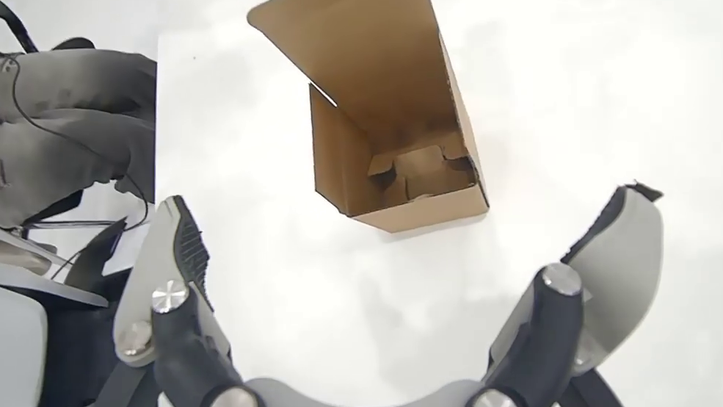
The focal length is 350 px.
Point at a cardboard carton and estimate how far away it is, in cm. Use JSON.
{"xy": [396, 160], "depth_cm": 29.4}
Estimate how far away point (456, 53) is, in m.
0.310
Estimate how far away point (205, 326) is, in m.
0.079
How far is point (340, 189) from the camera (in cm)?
22.3
